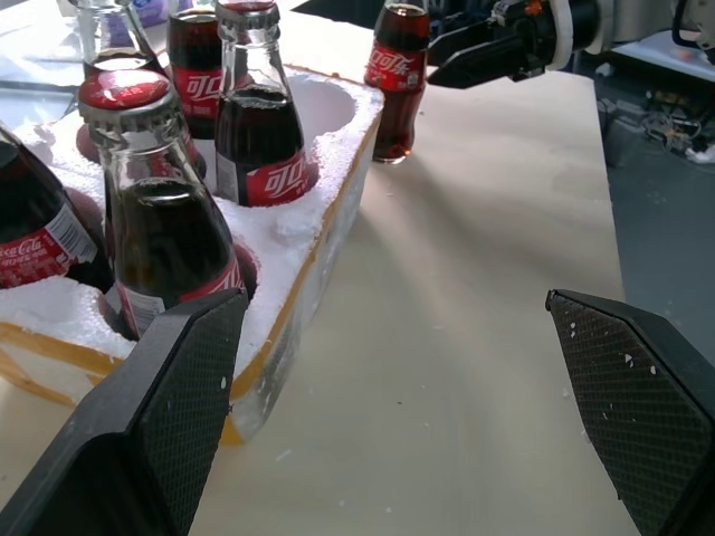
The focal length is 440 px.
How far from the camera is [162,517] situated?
6.3 cm

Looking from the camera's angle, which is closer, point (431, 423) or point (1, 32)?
point (431, 423)

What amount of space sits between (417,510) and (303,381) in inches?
3.61

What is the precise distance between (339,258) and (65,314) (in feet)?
0.62

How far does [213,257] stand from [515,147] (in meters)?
0.40

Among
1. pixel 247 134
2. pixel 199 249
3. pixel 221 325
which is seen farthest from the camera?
pixel 247 134

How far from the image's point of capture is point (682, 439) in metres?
0.06

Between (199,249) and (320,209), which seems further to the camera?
(320,209)

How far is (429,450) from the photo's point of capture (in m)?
0.24

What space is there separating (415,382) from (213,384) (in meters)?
0.20

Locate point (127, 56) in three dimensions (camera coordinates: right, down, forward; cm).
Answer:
(-11.7, -10.9, 22.1)

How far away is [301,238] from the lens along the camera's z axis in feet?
0.70

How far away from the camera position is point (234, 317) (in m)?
0.09

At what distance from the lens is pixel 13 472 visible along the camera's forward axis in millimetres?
210

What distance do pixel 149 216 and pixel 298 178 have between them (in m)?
0.10

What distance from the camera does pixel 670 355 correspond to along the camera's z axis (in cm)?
6.7

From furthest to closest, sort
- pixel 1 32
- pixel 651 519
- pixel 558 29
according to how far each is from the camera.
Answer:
pixel 1 32 > pixel 558 29 > pixel 651 519

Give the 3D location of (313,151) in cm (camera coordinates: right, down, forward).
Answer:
(-2.7, -7.2, 26.6)

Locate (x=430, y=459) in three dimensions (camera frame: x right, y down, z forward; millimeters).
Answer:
(39, 102, 236)

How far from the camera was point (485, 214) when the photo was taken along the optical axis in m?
0.38

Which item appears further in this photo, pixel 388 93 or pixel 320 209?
pixel 388 93

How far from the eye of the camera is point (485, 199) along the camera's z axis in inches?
15.72

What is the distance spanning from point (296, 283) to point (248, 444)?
9.6 cm
